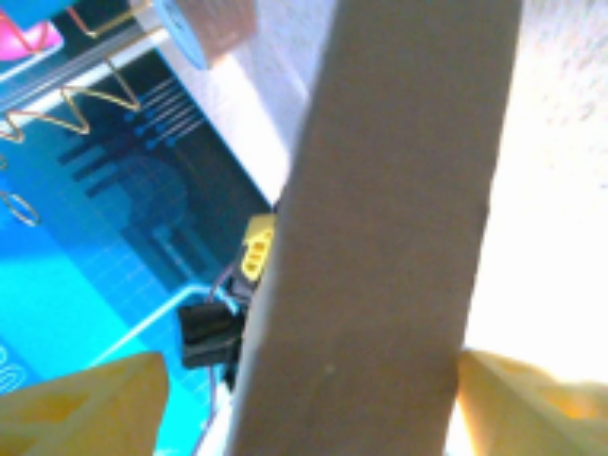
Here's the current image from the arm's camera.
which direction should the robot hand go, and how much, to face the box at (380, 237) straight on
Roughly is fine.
0.02 meters to the right and 0.03 meters up, roughly.
